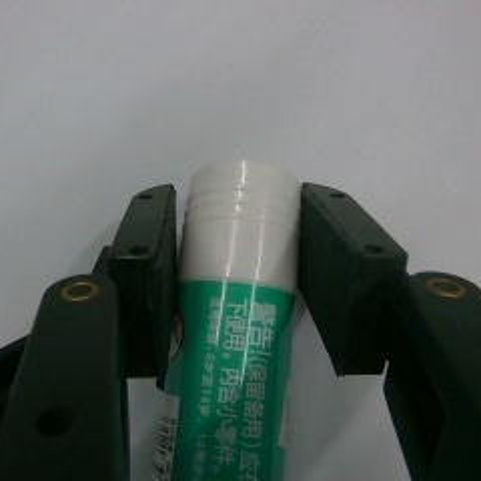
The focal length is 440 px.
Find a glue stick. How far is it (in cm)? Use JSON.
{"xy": [221, 431], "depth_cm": 6.8}
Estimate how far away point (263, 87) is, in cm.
12.6
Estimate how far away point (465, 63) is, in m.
0.128
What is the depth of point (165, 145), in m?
0.121
